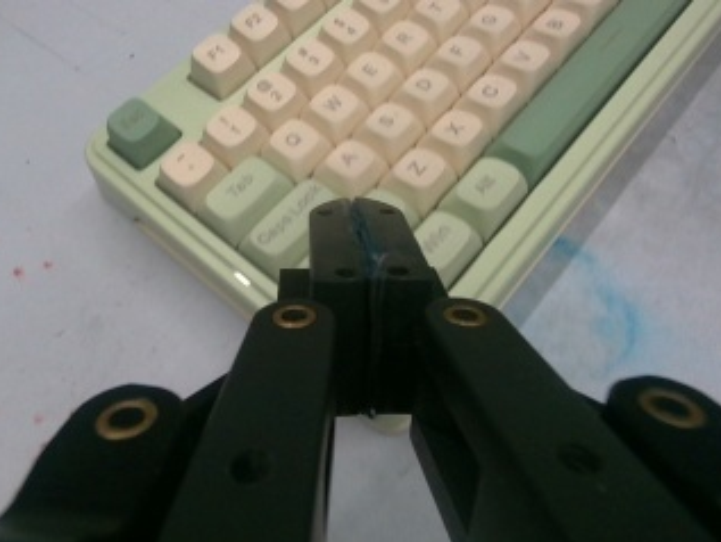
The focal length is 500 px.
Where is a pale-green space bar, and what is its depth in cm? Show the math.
Location: (553, 117)
Edges: (568, 61), (608, 95)
Size in pixels = √((608 - 568)² + (95 - 61)²) = 52 px
Physical size ≈ 1.7 cm
Distance from the camera = focal length · physical size / size in pixels = 500 · 1.7 / 52 = 16.3 cm
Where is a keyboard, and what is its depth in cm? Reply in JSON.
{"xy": [453, 108], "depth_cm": 16.1}
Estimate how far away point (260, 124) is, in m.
0.16
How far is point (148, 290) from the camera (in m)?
0.17
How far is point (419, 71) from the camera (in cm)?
16.4
